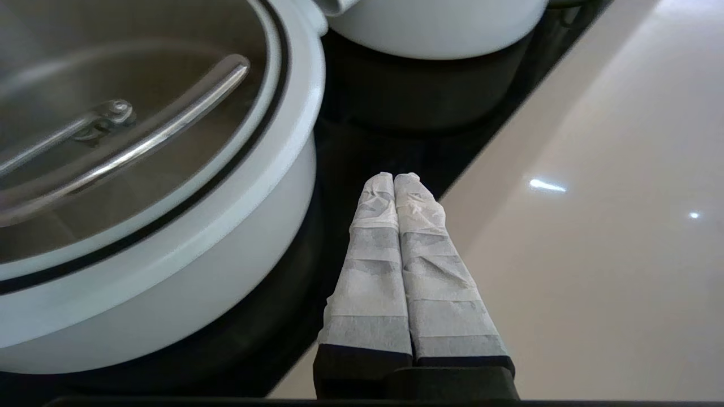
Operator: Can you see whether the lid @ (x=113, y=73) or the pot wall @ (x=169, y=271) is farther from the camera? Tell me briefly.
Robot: Of the lid @ (x=113, y=73) and the pot wall @ (x=169, y=271), the camera is farther from the lid.
